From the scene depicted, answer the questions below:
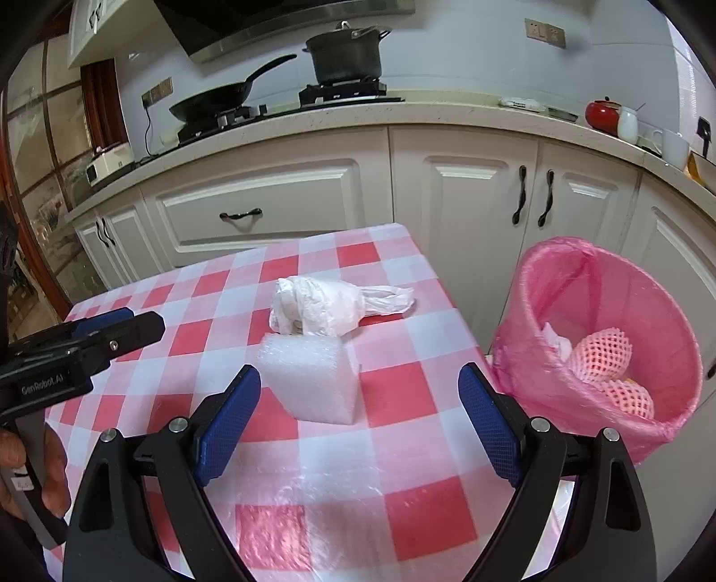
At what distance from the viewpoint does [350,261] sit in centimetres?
38.1

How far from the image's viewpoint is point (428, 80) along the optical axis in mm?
756

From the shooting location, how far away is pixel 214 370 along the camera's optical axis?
0.256 meters

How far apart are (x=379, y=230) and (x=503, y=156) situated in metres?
0.288

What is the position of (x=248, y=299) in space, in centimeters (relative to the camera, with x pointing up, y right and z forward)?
(-0.5, -14.6, 34.0)

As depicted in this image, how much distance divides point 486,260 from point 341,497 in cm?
56.9

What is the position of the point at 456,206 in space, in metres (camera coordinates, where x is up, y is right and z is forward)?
(0.181, 0.195, 0.517)

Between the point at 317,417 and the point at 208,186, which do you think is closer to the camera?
the point at 317,417

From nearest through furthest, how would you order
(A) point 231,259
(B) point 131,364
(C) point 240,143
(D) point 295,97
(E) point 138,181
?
(B) point 131,364 < (A) point 231,259 < (C) point 240,143 < (E) point 138,181 < (D) point 295,97

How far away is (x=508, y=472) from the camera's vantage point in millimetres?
63

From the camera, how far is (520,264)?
0.229 m

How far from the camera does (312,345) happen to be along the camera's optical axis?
0.166 metres

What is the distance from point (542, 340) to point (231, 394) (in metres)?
0.186

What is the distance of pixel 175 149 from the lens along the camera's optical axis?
50.7 centimetres

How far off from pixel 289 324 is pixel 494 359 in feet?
0.659

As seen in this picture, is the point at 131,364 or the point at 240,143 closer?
the point at 131,364

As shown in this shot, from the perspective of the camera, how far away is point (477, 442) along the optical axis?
0.179 metres

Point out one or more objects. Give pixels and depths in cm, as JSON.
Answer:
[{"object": "pink liner", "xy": [531, 373], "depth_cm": 16.8}, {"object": "red-and-white checked table", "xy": [402, 398], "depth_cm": 21.9}, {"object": "crumpled white plastic bag", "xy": [320, 310], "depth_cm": 24.0}, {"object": "white foam block", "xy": [310, 381], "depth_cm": 16.4}]
